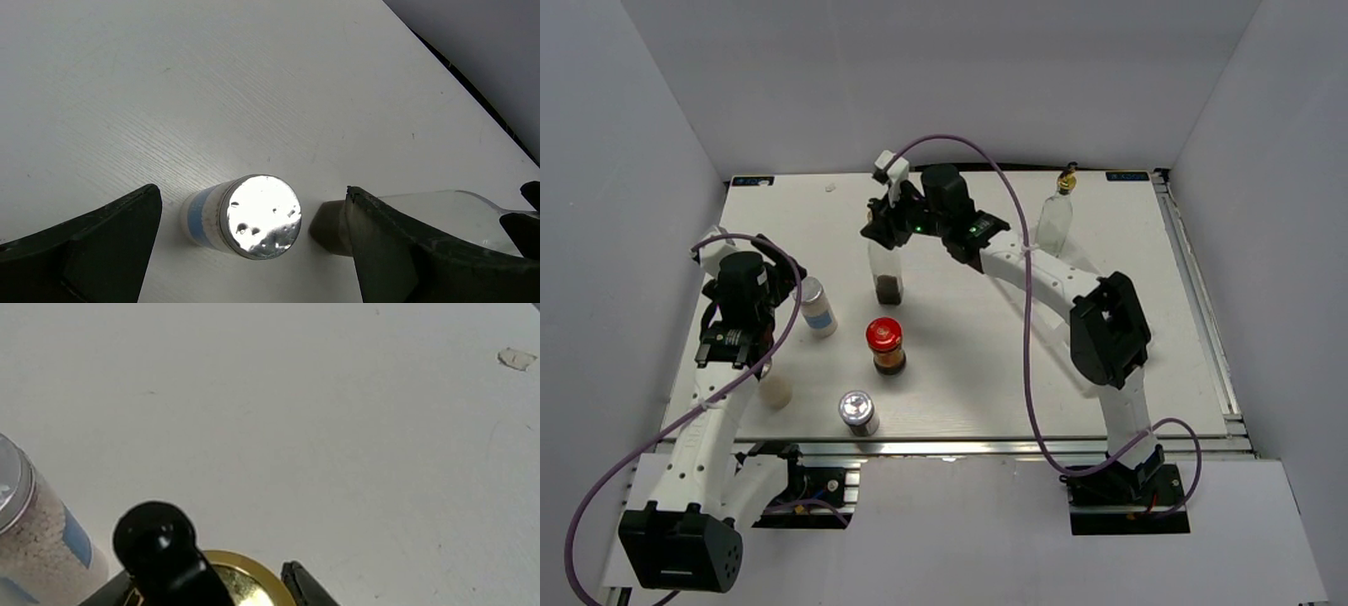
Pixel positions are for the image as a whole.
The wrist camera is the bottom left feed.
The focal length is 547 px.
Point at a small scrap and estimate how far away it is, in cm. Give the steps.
Location: (515, 356)
Opposite edges: (497, 355), (532, 364)
Size in the image = sqrt((532 - 497)^2 + (364 - 355)^2) = 36 px
True size: about 2.9 cm
Depth = focal length * true size / size in the image = 547 * 2.9 / 36 = 44.1 cm
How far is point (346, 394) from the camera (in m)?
0.444
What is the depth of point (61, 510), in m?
0.305
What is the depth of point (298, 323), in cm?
47.9
